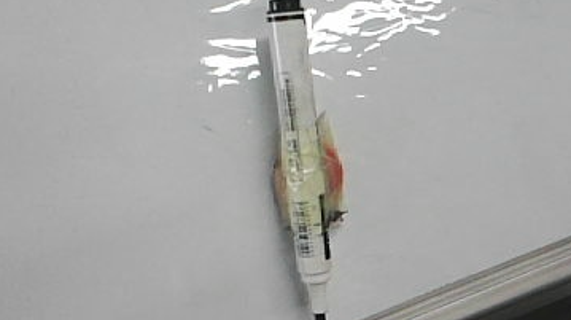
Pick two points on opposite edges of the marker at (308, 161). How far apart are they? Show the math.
Actual span: about 1.7 cm
Endpoints: (282, 164), (323, 160)
Span in pixels = sqrt((323 - 282)^2 + (164 - 160)^2) = 41 px
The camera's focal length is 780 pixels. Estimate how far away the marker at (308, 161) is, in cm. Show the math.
Depth = focal length * actual span / span in pixels = 780 * 1.7 / 41 = 32.3 cm
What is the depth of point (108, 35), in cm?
31.2
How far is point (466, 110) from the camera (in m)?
0.349
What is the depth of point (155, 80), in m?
0.318
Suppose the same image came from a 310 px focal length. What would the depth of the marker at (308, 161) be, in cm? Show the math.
Depth = focal length * actual span / span in pixels = 310 * 1.7 / 41 = 12.9 cm
